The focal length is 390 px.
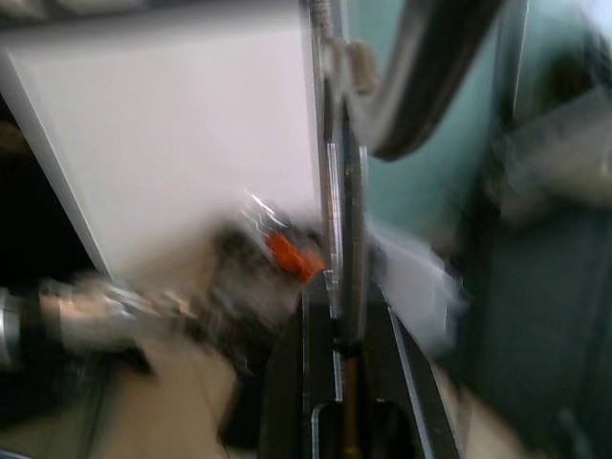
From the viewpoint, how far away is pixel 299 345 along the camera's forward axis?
0.239ft

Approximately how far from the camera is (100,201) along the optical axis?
2.752ft

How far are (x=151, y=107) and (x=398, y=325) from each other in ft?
2.81

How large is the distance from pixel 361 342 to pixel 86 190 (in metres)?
0.89

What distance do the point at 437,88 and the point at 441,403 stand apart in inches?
1.98

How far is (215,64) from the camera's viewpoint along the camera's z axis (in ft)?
2.73

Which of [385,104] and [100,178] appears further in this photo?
[100,178]

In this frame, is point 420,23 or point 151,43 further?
point 151,43

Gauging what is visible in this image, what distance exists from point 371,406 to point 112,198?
0.90m

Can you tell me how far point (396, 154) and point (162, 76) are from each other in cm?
85.7

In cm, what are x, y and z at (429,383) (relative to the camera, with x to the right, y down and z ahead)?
(2.2, 2.8, 6.7)

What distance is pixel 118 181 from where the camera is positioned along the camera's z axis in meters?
0.84

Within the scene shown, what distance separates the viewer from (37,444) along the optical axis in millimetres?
799

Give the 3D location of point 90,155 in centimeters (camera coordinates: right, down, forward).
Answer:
(-44.6, -14.0, 80.5)

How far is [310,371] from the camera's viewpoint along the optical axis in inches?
2.72

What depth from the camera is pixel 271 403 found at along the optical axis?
65 mm

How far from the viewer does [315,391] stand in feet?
0.22

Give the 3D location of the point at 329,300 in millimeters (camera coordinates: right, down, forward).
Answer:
(5, 17, 82)

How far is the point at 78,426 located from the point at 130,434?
11.7 centimetres

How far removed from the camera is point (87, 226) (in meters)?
0.85
